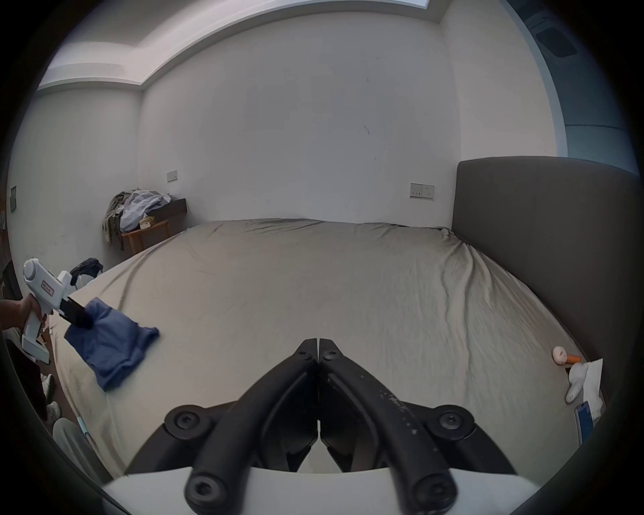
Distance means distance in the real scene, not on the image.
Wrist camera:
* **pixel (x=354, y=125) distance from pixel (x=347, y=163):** 27.7 cm
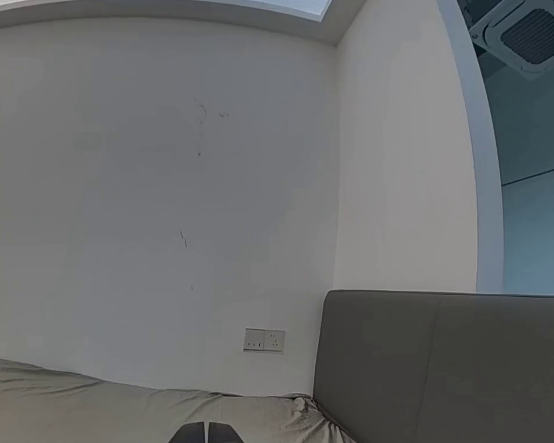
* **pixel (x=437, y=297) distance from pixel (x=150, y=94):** 144.2 cm
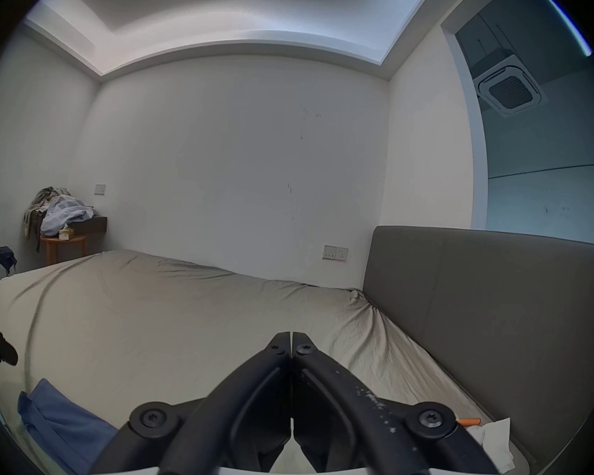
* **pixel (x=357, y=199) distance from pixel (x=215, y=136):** 114.8 cm
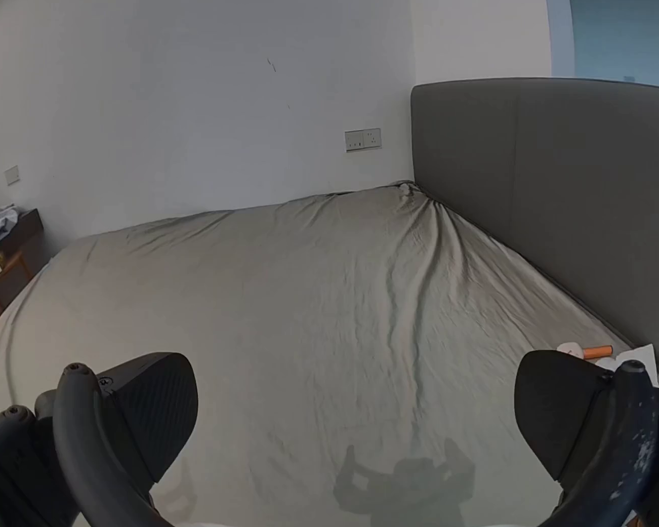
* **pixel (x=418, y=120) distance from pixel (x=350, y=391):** 113.8 cm
